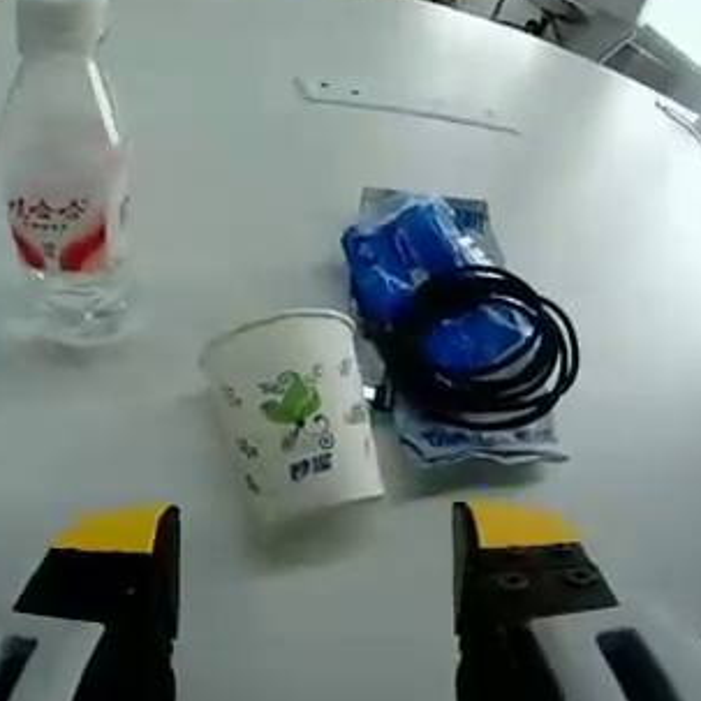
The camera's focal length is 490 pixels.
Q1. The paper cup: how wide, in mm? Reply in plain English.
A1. The paper cup has a width of 59mm.

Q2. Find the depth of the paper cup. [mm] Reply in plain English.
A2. The paper cup sits 191mm from the camera.

